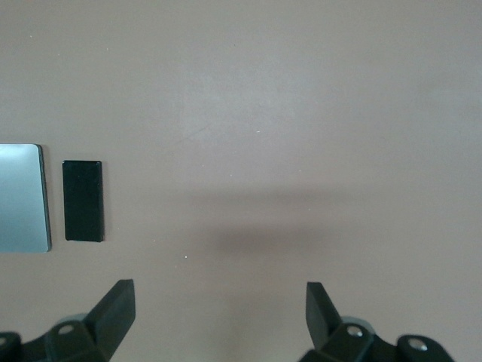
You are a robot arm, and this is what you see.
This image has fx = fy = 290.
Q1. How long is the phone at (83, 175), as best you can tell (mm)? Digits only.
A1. 154

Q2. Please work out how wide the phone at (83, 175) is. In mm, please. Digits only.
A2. 74

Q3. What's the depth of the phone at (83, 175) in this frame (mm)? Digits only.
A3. 544

